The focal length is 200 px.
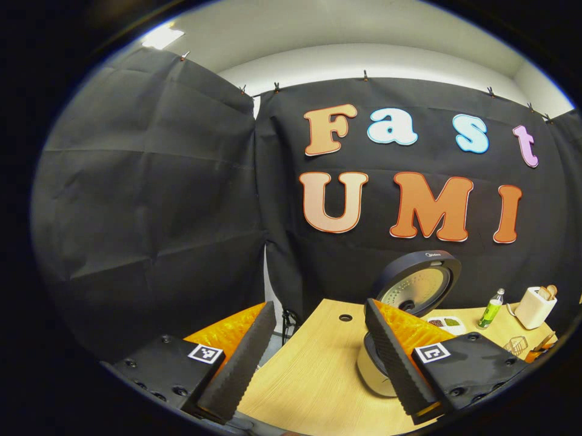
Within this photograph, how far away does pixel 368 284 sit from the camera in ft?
2.609

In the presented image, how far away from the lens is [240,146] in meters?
0.937

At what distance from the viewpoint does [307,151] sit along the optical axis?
0.891 meters

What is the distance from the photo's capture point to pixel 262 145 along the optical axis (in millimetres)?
1027

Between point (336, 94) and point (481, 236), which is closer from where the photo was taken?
point (481, 236)

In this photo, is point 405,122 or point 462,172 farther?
point 405,122

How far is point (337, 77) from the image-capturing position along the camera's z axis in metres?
0.808

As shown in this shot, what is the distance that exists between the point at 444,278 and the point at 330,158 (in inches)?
28.44

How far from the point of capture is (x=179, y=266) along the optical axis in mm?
591

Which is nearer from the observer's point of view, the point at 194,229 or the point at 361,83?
the point at 194,229

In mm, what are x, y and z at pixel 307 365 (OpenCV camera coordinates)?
(26, 479, 401)

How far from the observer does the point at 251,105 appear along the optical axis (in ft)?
3.334

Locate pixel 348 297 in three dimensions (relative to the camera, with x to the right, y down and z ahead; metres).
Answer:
(0.278, 0.456, 0.871)

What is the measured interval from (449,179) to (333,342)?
84.0 centimetres

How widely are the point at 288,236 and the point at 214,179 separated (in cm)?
53.1

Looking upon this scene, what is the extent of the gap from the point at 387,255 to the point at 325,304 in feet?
1.267

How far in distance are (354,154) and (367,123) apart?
0.193 meters

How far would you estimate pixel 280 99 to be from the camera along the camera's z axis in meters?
0.966

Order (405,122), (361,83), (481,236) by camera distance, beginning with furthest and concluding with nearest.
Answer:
1. (361,83)
2. (405,122)
3. (481,236)

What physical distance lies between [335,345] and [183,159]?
36.06 inches

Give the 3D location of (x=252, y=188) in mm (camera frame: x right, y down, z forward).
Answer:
(-211, -179, 1026)

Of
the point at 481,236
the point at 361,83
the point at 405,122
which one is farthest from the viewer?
the point at 361,83

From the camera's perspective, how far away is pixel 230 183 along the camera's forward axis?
870 mm
